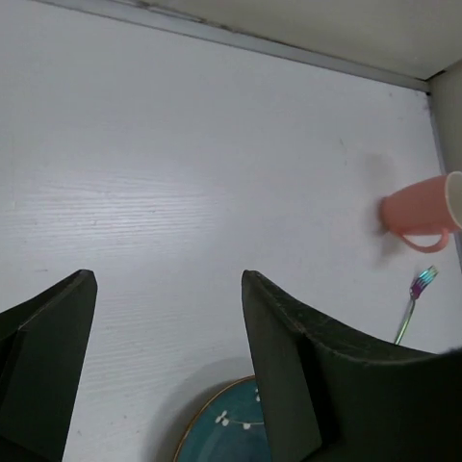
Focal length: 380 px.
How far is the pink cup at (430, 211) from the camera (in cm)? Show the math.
Physical size ≈ 9.6 cm
Edges: (418, 183), (445, 246)
Size in pixels = √((445 − 418)² + (246 − 183)²) = 69 px
Depth = focal length × physical size ÷ size in pixels = 380 × 9.6 ÷ 69 = 52.9 cm
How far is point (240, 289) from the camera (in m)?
0.432
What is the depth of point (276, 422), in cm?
9.7
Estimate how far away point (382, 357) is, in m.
0.062
